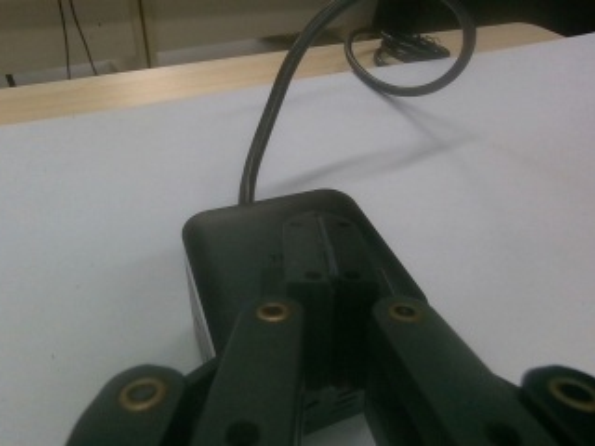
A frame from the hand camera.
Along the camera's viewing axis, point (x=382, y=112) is 30.1cm out.
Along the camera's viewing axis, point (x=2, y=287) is 16.4cm out.
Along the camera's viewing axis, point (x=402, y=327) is 6.7cm out.
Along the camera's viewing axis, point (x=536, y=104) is 33.7cm out.
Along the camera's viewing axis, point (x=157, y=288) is 17.3cm out.
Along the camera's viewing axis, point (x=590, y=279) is 20.5cm out.
